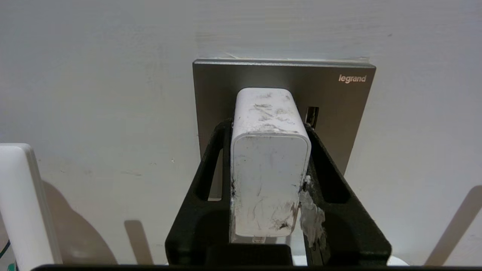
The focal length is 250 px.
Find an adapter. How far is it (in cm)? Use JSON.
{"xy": [269, 162], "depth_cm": 9.6}
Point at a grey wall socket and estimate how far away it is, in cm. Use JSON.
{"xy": [339, 101], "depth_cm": 12.9}
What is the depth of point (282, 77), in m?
0.122
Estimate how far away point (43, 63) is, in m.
0.130
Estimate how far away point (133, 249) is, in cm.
20.4
